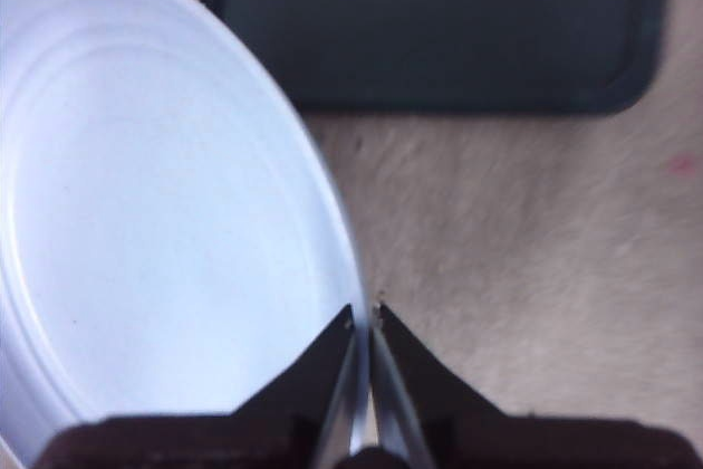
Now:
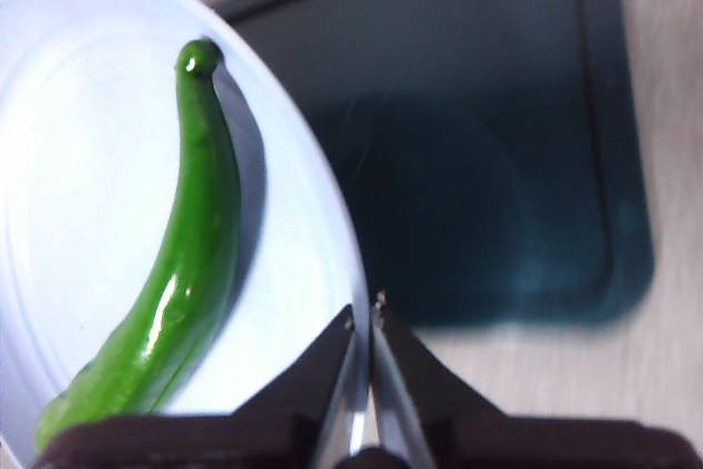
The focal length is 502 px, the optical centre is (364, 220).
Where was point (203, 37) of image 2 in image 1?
out of view
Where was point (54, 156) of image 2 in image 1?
out of view
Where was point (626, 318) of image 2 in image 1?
[621, 114]
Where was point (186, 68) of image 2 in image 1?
out of view
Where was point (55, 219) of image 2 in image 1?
out of view
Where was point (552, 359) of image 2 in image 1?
[559, 141]
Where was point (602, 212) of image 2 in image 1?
[623, 35]
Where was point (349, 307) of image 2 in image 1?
on the gripper
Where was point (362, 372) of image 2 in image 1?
on the gripper
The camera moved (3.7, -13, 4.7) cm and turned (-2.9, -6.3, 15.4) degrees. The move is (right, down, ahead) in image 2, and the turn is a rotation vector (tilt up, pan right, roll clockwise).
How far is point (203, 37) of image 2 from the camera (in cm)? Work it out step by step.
Match in image 1: out of view, so can't triangulate
Estimated depth: about 13.9 cm
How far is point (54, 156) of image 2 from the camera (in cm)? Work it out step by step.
Match in image 1: out of view, so can't triangulate
Estimated depth: about 18.5 cm
